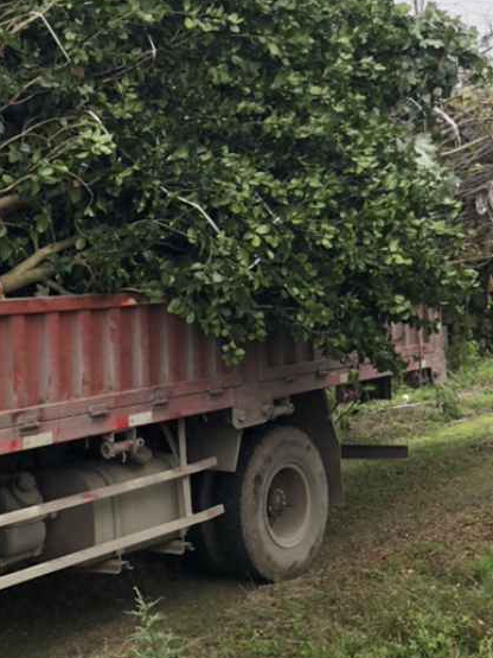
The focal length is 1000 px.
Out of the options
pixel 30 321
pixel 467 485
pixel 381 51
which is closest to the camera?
pixel 30 321

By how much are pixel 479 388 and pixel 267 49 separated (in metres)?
10.9

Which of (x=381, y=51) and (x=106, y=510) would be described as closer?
(x=106, y=510)

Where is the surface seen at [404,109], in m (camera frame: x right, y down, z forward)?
(1.29, -1.79, 8.04)

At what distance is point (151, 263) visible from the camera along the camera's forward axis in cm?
605

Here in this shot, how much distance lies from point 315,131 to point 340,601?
294 centimetres

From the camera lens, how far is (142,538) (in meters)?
6.11

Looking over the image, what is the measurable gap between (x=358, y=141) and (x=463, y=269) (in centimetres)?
116

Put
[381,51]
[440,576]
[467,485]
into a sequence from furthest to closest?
[467,485] → [381,51] → [440,576]

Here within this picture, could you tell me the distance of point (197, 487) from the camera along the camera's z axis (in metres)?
6.96

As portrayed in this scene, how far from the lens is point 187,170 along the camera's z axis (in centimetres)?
601

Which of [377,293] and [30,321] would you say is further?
[377,293]

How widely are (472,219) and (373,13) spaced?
1.95 metres

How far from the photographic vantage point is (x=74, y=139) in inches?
225

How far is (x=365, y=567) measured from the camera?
7015 millimetres

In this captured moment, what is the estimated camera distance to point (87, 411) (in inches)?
220

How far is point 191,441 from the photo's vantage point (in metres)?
6.79

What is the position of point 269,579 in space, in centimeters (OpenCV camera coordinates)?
(16, 173, 711)

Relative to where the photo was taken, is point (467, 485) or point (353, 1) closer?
point (353, 1)

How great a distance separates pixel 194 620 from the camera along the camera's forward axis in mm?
6417

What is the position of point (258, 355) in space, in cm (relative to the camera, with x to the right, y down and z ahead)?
(9, 18, 695)

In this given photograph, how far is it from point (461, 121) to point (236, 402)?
3.25 m

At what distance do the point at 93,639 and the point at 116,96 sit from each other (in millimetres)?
3283
